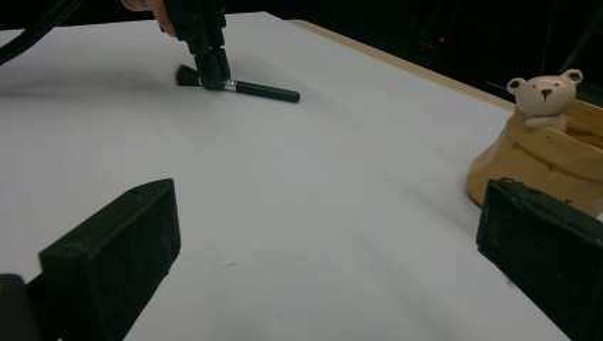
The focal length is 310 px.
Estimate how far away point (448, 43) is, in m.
1.830
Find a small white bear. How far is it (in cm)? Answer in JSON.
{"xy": [545, 94], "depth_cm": 17.8}
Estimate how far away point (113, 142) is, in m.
0.265
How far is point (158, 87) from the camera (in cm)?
35.3
